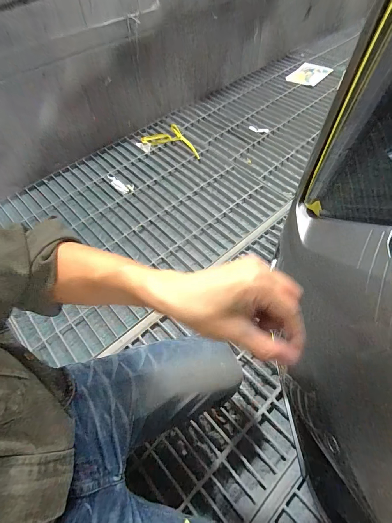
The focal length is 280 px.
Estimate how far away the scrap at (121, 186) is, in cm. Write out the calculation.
Edge pixels: (107, 177), (134, 189)
True size ~ 14.3 cm
Size in pixels = sqrt((134 - 107)**2 + (189 - 177)**2) = 30 px
Distance from the camera = focal length * true size / size in pixels = 280 * 14.3 / 30 = 133.5 cm
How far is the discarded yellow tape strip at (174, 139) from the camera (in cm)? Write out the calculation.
Edge pixels: (140, 140), (200, 157)
True size ~ 32.8 cm
Size in pixels = sqrt((200 - 140)**2 + (157 - 140)**2) = 62 px
Distance from the camera = focal length * true size / size in pixels = 280 * 32.8 / 62 = 148.1 cm
